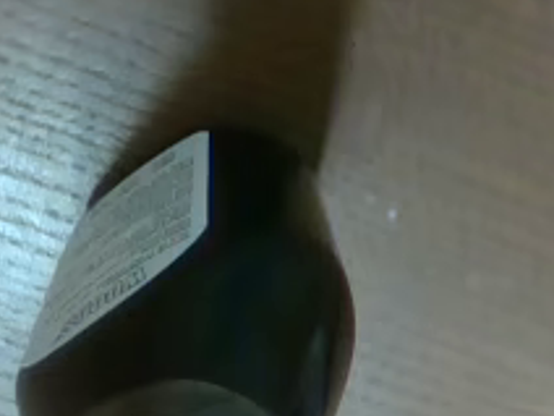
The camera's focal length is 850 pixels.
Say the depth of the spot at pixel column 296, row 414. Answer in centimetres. Close to 9.8 centimetres.
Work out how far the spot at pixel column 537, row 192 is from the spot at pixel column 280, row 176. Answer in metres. Around 0.058 metres.
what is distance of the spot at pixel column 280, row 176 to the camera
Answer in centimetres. Roughly 14.7 centimetres.
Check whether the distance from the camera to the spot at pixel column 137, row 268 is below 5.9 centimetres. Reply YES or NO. NO.
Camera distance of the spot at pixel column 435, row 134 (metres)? Roughly 0.170 metres.
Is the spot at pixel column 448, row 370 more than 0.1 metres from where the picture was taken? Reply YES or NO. YES.
